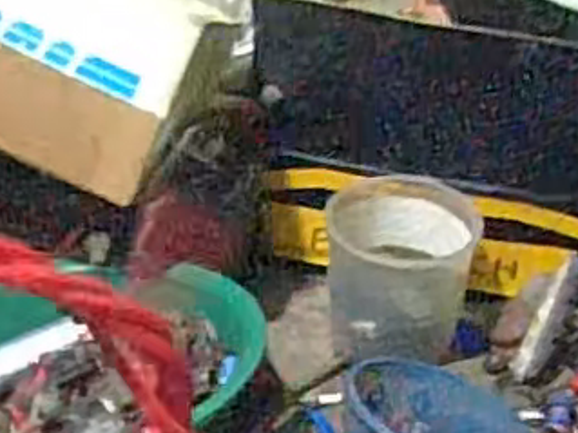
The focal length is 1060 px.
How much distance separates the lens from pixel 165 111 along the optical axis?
38.86 inches

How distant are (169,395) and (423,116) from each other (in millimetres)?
811

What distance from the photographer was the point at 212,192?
118.1 centimetres

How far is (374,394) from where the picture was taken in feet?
3.546

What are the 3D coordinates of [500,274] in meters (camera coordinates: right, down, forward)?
(0.237, 0.065, 1.177)

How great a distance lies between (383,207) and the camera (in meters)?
1.188

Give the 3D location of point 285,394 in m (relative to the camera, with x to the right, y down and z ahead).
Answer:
(-0.004, 0.189, 1.122)

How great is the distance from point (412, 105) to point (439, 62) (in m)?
0.056

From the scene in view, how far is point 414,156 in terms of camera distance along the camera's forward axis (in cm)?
121.2

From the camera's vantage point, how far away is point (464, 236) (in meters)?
1.154

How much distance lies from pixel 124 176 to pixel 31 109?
0.103 meters

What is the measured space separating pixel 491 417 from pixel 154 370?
712 millimetres

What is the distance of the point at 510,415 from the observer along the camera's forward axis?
109.7cm

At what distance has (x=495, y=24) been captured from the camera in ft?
3.962

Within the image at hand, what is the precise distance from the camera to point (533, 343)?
45.19 inches

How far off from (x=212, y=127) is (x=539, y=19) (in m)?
0.380

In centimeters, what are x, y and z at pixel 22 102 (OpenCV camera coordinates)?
(-24.3, -10.2, 100.7)

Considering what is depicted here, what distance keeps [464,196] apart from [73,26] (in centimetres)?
46.0
